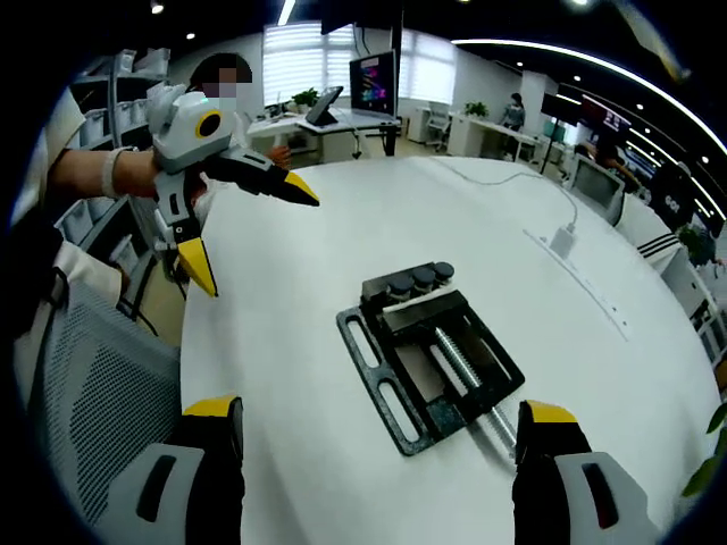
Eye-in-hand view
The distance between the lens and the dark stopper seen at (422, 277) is 20 centimeters.
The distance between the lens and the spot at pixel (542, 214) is 47 centimeters.
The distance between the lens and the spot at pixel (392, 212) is 40 centimeters.
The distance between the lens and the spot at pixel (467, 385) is 16 centimeters.
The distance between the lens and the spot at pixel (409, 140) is 400 centimeters.
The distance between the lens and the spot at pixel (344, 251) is 32 centimeters.
